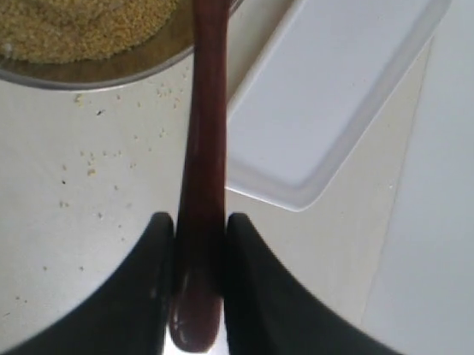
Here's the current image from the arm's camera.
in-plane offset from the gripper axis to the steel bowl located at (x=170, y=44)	left by 1 cm; up by 5 cm
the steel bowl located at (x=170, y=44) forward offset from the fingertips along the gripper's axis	5 cm
